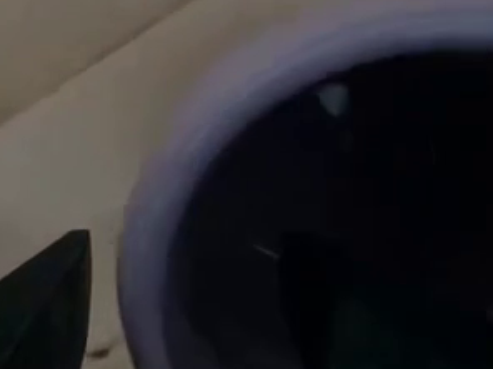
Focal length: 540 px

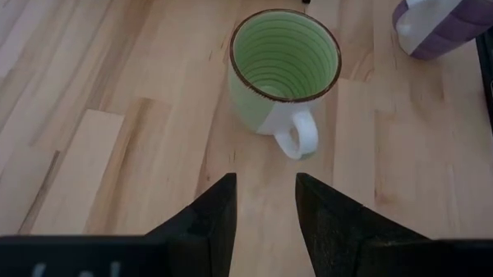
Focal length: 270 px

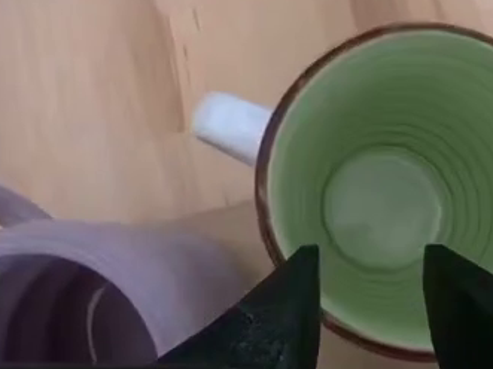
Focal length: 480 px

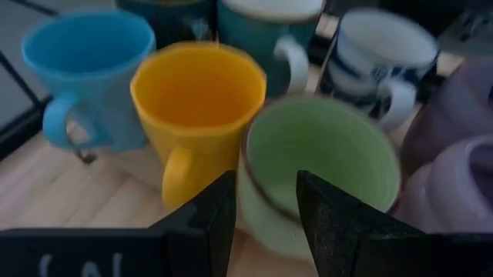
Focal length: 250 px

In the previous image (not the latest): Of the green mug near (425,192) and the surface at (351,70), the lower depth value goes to the surface at (351,70).
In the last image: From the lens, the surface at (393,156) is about 13.9 centimeters away.
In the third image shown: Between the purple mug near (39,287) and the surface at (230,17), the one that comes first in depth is the purple mug near (39,287).
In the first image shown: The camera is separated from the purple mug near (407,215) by 18.1 centimeters.
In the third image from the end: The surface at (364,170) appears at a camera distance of 29.2 centimeters.
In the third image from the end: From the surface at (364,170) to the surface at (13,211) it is 35.0 centimeters.
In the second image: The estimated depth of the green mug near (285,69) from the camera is 26.2 centimeters.
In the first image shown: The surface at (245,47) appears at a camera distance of 17.4 centimeters.
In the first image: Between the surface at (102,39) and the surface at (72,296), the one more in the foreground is the surface at (72,296).
